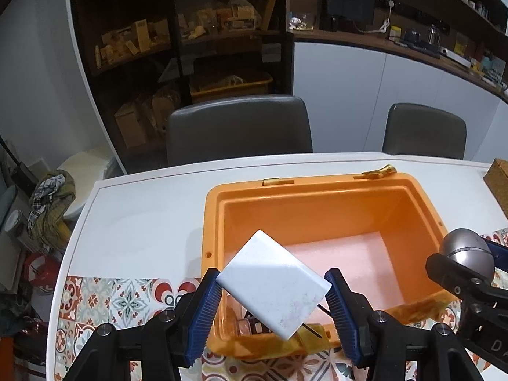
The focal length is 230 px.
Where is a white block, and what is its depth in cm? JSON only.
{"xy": [266, 278], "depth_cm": 9.6}
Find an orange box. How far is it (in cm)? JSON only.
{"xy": [333, 220], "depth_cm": 32.9}
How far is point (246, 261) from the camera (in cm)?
9.8
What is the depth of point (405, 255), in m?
0.302
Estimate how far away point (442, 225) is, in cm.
23.3
